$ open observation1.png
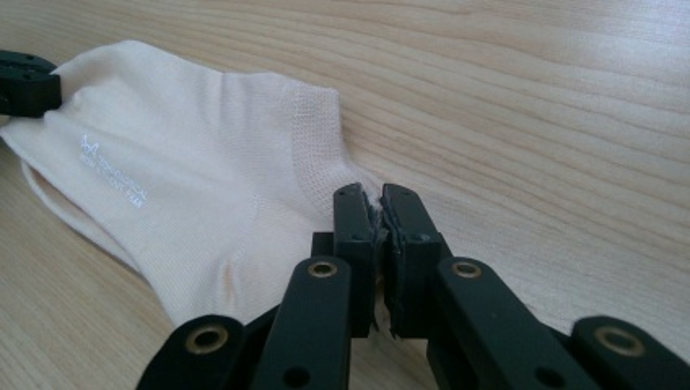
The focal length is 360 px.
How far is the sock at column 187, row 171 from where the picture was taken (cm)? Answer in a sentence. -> The depth is 13.2 cm.
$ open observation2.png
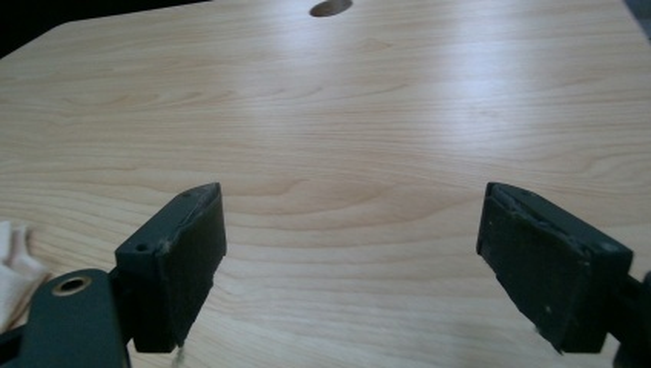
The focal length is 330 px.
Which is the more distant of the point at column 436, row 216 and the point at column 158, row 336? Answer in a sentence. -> The point at column 436, row 216 is the farther one.
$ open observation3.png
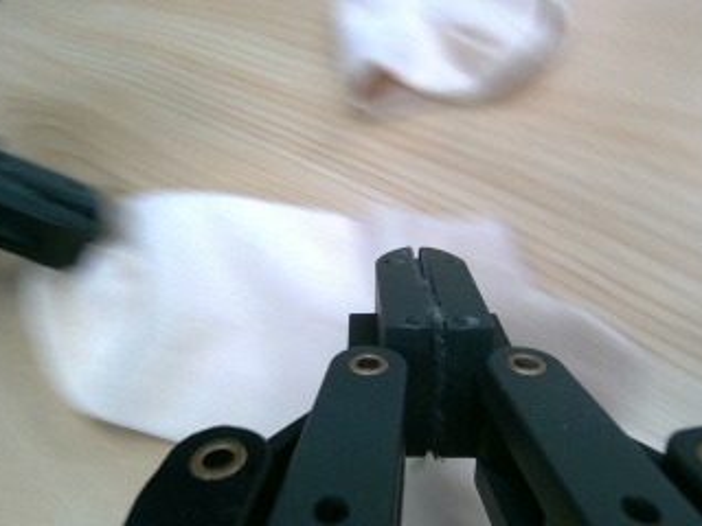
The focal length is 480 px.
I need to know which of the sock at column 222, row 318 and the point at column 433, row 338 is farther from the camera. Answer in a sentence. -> The sock at column 222, row 318 is the farther one.
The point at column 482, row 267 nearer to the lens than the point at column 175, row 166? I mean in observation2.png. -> Yep
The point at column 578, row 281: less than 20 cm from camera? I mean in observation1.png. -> Yep
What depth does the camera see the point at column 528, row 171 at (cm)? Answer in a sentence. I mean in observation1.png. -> Its depth is about 11.5 cm.
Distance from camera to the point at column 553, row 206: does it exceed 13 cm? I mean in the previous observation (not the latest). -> Nope
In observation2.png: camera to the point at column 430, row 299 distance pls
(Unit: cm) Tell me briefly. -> Somewhere near 13.7 cm.
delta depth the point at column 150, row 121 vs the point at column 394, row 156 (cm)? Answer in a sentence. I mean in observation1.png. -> I'd say 3.2 cm.
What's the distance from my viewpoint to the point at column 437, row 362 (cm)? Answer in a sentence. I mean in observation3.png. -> It's 7.7 cm away.
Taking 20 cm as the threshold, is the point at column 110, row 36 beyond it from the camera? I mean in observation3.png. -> Yep
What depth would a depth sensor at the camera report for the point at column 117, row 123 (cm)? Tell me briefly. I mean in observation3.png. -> Around 23.1 cm.
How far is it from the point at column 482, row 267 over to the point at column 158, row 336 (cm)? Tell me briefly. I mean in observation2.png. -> Best guess: 12.5 cm.
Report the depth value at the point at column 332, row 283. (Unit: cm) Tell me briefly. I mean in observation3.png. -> 15.1 cm, roughly.
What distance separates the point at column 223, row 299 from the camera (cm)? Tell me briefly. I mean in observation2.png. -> 15.8 cm or so.
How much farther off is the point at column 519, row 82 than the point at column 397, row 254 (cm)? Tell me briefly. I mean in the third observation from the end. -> 5.5 cm, approximately.
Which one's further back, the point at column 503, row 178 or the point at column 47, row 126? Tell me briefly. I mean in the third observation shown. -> The point at column 47, row 126, by depth.
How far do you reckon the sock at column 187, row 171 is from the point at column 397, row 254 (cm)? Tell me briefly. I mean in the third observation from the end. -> Around 9.2 cm, point to point.
